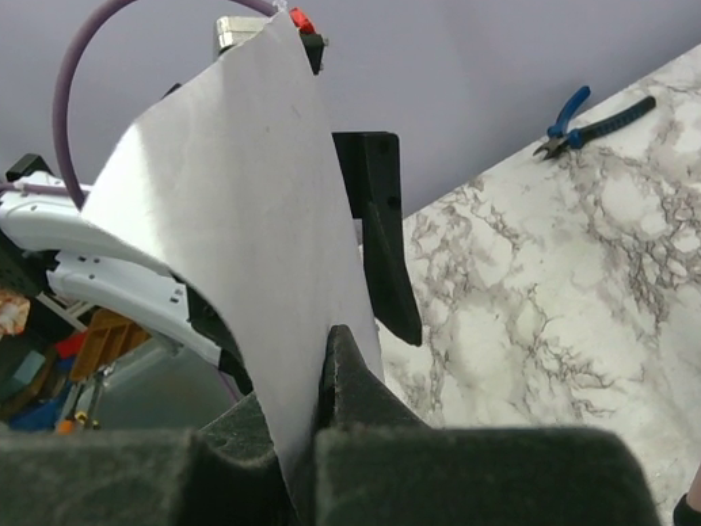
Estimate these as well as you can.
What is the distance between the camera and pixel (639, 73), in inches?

About 29.4 inches from the camera.

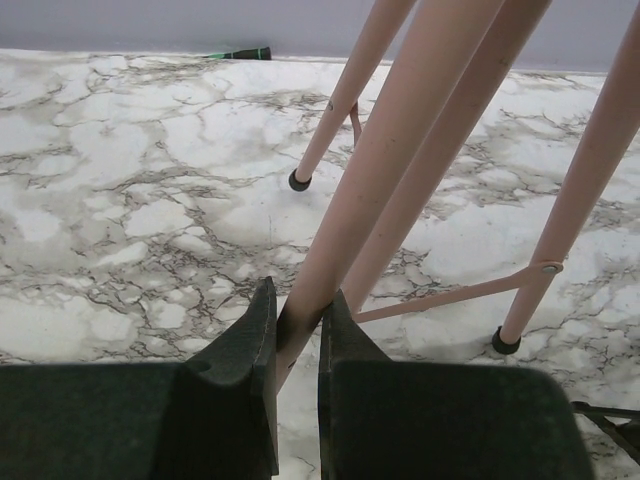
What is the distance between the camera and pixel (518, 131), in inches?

About 18.0 inches from the camera.

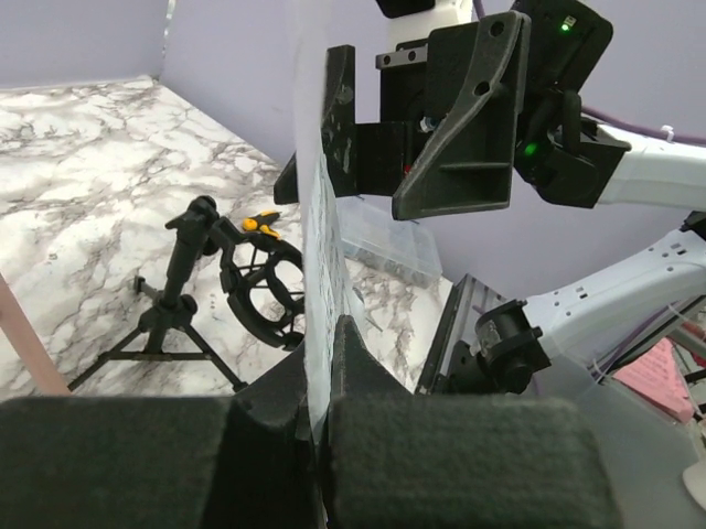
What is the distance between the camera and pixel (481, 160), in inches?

About 9.5 inches from the camera.

